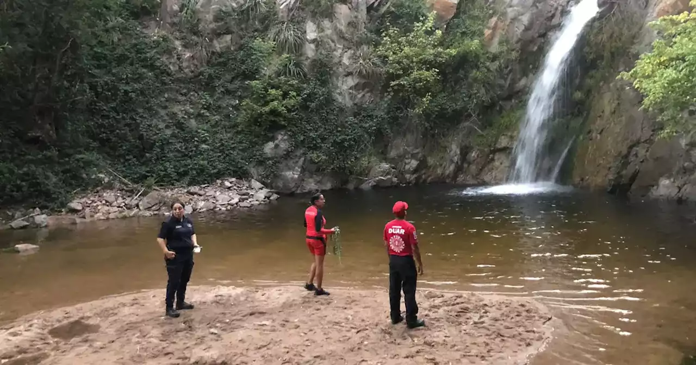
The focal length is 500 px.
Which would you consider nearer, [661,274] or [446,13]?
[661,274]

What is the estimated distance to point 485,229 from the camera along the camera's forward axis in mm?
12820

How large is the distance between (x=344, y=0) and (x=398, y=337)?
2237cm

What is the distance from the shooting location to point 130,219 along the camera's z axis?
53.8ft

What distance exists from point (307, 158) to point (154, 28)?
30.8ft

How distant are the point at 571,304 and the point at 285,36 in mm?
19743

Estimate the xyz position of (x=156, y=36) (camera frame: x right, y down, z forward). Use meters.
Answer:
(-8.68, -6.66, 22.50)

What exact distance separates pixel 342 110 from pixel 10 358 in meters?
19.7

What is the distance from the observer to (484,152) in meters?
25.0

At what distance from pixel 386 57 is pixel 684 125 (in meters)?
14.8

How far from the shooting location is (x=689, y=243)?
10.5 m

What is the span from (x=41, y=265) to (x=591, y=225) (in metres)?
12.9

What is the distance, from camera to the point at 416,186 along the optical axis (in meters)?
24.6

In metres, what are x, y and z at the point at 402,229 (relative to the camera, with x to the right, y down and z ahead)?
(0.66, 0.57, 6.01)

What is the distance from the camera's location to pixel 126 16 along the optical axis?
22.3 metres

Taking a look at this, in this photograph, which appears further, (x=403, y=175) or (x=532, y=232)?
(x=403, y=175)

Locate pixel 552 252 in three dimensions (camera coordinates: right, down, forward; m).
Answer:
(4.22, 1.45, 10.21)

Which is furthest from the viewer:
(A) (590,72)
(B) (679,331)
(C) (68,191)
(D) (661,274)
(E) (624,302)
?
(A) (590,72)

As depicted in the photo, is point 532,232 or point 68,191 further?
point 68,191

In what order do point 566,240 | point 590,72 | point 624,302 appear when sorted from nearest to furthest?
point 624,302 < point 566,240 < point 590,72

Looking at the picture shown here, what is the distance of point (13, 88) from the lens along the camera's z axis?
17.0 m

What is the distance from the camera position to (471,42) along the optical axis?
2456 centimetres

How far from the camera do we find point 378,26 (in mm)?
26109
